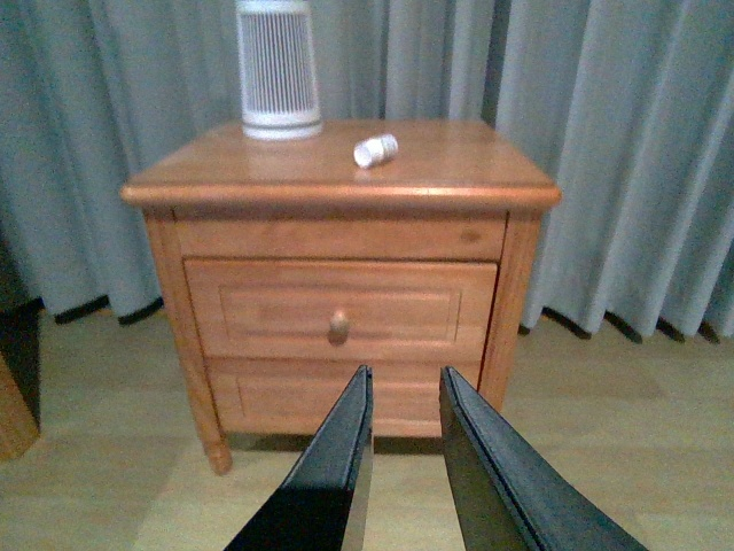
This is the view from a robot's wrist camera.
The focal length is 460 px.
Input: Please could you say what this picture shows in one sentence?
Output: The picture shows a gripper's view of a wooden bedside-style cabinet with a couple of white objects on top, in front of long curtains.
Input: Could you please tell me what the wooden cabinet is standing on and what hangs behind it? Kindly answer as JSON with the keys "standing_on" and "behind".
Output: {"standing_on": "floor", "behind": "curtains"}
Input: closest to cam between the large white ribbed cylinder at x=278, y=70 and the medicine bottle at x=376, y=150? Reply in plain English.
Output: The medicine bottle sits closer.
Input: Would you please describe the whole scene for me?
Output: A wooden cabinet with a round-knobbed drawer stands on a light wood-look floor in front of grey-blue curtains. On top of it are a tall white ribbed cylinder and a small white cylindrical object lying on its side. Two dark gripper fingers reach in from the bottom of the view.
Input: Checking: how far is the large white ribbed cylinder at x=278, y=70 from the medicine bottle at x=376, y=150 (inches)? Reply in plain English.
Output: About 9.2 inches apart.
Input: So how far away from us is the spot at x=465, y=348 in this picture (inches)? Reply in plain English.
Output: Around 24.0 inches.
